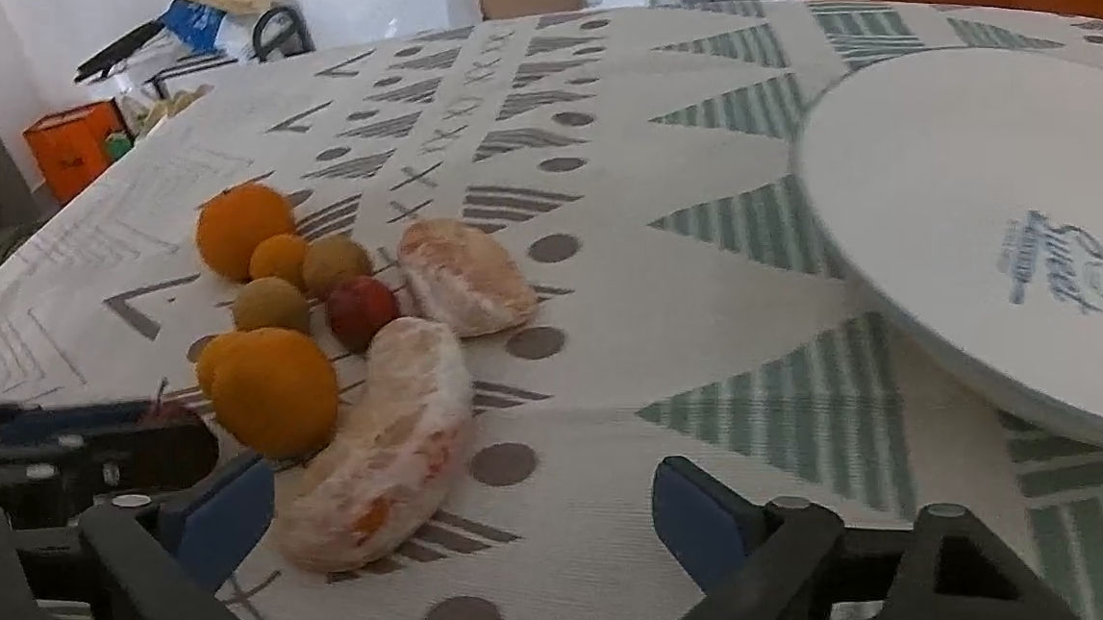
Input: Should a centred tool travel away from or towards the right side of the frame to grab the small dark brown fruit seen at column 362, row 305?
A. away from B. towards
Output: A
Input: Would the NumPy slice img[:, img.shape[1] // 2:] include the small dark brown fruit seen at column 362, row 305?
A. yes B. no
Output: B
